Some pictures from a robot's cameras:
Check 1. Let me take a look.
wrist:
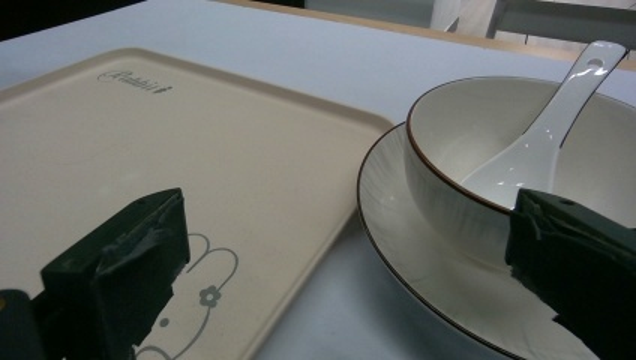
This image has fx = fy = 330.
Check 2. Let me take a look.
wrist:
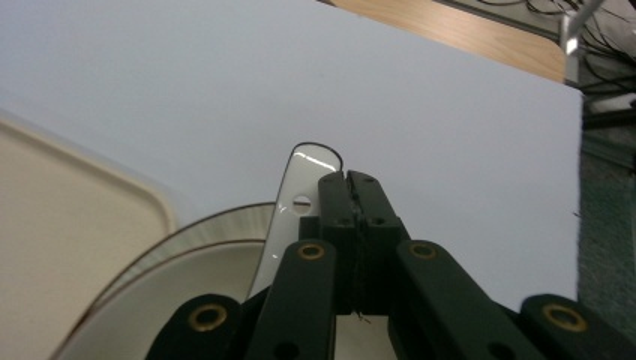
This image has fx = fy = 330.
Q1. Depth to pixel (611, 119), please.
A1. Approximately 1.078 metres.

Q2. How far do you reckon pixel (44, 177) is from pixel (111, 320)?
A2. Approximately 0.142 metres.

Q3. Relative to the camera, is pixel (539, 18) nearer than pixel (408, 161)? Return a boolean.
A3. False

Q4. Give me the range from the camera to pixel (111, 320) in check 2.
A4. Approximately 0.097 metres.

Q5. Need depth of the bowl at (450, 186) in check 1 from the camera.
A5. Approximately 0.126 metres.

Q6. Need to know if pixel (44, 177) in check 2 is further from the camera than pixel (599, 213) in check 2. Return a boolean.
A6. False

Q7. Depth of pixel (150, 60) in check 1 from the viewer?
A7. Approximately 0.392 metres.

